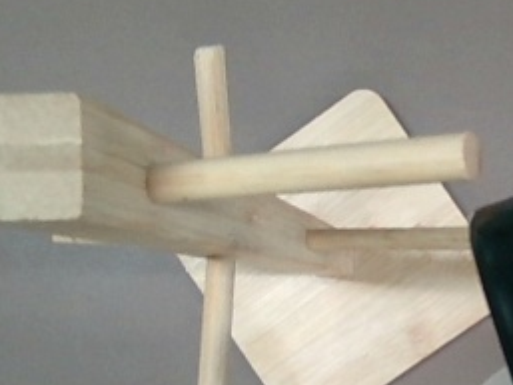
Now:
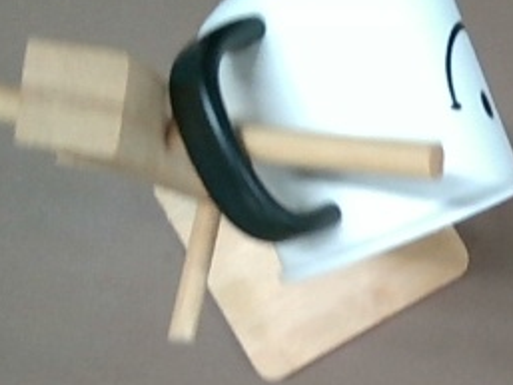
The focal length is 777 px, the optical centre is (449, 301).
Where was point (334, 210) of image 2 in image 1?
moved
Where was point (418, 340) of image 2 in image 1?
[461, 378]
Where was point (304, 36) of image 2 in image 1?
moved
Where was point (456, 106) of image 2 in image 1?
moved
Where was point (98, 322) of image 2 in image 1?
out of view
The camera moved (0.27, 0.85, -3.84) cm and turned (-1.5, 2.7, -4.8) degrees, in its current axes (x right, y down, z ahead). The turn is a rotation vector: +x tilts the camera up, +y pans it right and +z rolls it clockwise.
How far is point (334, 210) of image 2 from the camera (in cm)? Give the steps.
In image 1: it moved, so can't triangulate
Estimated depth ≈ 22.3 cm
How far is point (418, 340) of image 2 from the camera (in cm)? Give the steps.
In image 1: (461, 378)
Lens distortion: small
Corrected for the turn = (461, 378) rotated by (1.5, -2.7, 4.8) degrees = (419, 357)
Shift in y = 357 - 340 = 17 px
Pixels from centre = 357 - 301 = 56 px
Depth = (focal length × move down - pixels from centre × move ahead) / shift = (777 × 0.85 - 56 × (-3.84)) / 17 = (660.45 - (-215.04)) / 17 = 875.49 / 17 = 51.5 cm
